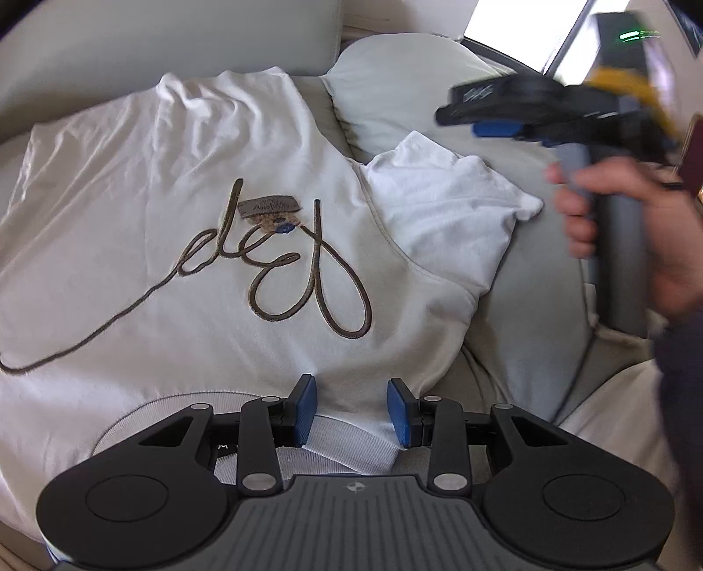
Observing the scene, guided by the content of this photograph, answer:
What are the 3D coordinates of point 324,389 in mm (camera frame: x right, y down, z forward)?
(-16, 41, 161)

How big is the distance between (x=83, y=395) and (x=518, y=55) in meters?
1.192

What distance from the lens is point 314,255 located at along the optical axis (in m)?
0.218

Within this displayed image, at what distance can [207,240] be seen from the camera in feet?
0.701

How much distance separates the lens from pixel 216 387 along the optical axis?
0.494ft

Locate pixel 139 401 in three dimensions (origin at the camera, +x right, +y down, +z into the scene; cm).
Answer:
(-11.2, 4.9, 13.8)

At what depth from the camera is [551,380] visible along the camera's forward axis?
220 mm

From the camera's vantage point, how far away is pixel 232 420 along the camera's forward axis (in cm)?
9.1

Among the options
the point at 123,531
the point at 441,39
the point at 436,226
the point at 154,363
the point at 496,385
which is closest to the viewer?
the point at 123,531

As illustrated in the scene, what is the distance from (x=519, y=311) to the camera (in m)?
0.239

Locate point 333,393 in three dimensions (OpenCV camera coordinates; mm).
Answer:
(-11, 43, 160)

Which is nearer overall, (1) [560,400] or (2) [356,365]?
(2) [356,365]

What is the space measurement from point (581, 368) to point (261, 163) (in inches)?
13.42

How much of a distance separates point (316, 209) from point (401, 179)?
0.104 m

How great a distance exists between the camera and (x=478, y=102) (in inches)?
6.47

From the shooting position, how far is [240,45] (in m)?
0.388

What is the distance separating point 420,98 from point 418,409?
0.404m

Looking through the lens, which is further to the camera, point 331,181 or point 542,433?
point 331,181

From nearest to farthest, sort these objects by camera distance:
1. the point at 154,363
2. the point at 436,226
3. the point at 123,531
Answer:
the point at 123,531 < the point at 154,363 < the point at 436,226

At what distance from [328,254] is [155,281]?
11.8 centimetres

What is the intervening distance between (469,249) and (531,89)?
0.467 feet

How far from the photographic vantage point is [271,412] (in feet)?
0.322
